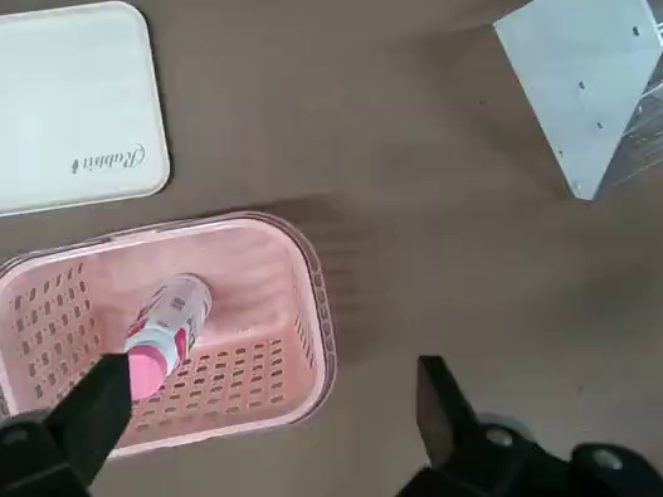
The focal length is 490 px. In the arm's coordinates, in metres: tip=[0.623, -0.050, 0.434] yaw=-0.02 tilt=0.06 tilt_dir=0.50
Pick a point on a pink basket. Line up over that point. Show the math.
Pink basket: at (58, 307)
Going straight down, the gripper lands at: (281, 234)
Error right in the picture ≈ -0.236 m
Error up in the picture ≈ -0.092 m
Picture right, in the arm's axes = (cos(yaw), sin(yaw)) = (cos(-0.02), sin(-0.02)) = (1.000, -0.020)
Picture up, in the arm's axes = (-sin(yaw), cos(yaw)) = (0.020, 1.000)
Move = error right · picture right + error up · picture up = -0.236 · (1.000, -0.020) + (-0.092) · (0.020, 1.000) = (-0.238, -0.087) m
Goal = tip + move = (0.623, -0.050) + (-0.238, -0.087) = (0.385, -0.137) m
Length of the move = √((-0.238)² + (-0.087)²) = 0.253 m
Lined up to begin with (within 0.02 m)? 0.253 ≥ 0.02, so no
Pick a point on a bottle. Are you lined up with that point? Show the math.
Bottle: at (159, 341)
Going straight down, the gripper lands at: (281, 234)
Error right in the picture ≈ -0.105 m
Error up in the picture ≈ -0.090 m
Picture right, in the arm's axes = (cos(yaw), sin(yaw)) = (cos(-0.02), sin(-0.02)) = (1.000, -0.020)
Picture up, in the arm's axes = (-sin(yaw), cos(yaw)) = (0.020, 1.000)
Move = error right · picture right + error up · picture up = -0.105 · (1.000, -0.020) + (-0.090) · (0.020, 1.000) = (-0.107, -0.088) m
Goal = tip + move = (0.623, -0.050) + (-0.107, -0.088) = (0.516, -0.138) m
Length of the move = √((-0.107)² + (-0.088)²) = 0.139 m
Lined up (within 0.02 m)? 0.139 ≥ 0.02, so no
